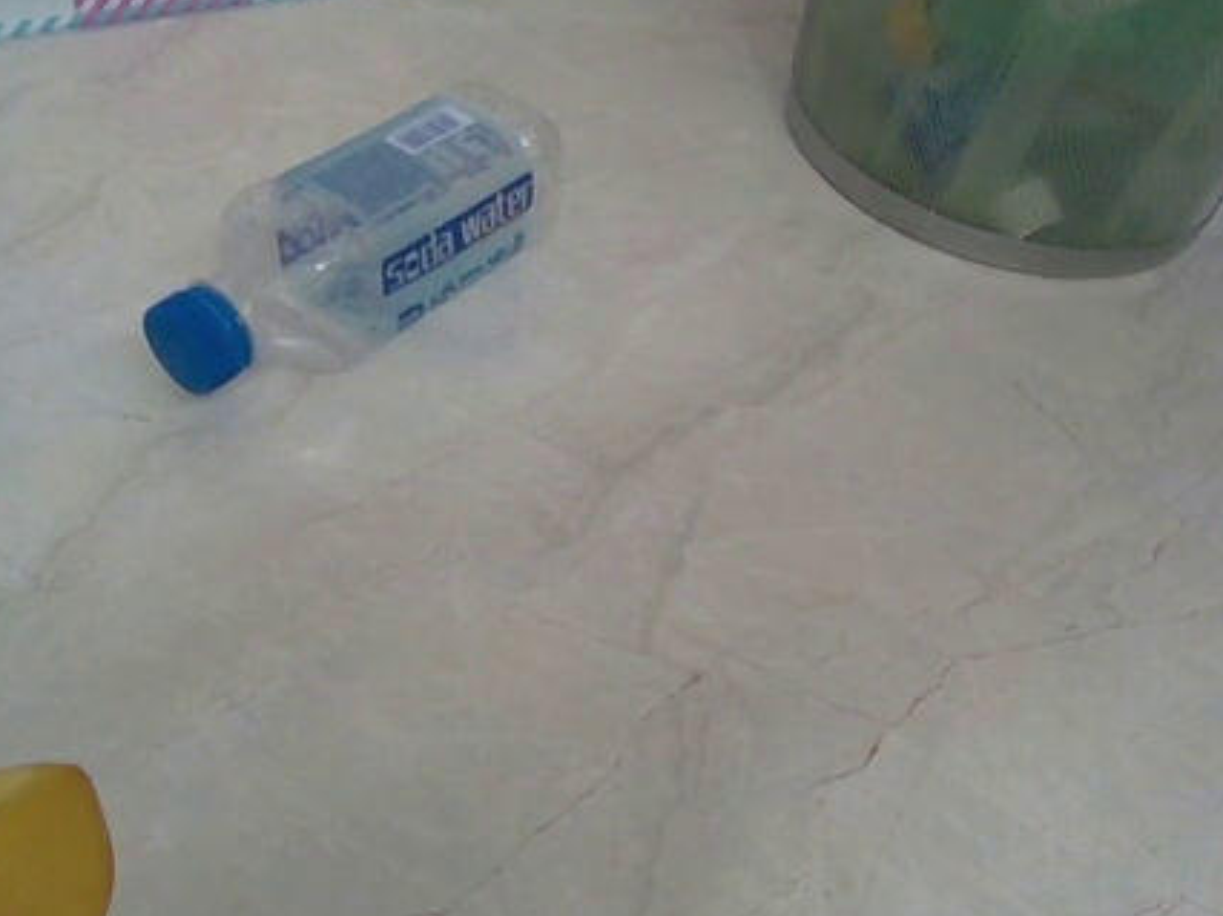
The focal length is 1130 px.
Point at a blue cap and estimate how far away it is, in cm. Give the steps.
Pixel: (199, 334)
Endpoints: (178, 295), (222, 382)
Size in the image = √((222 - 178)² + (382 - 295)²) = 97 px
Real size ≈ 3.0 cm
Depth = focal length · real size / size in the image = 1130 · 3.0 / 97 = 34.9 cm
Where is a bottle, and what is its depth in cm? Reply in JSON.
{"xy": [345, 248], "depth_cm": 36.1}
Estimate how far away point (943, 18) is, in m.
0.432
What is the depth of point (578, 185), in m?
0.492
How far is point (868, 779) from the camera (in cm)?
31.2
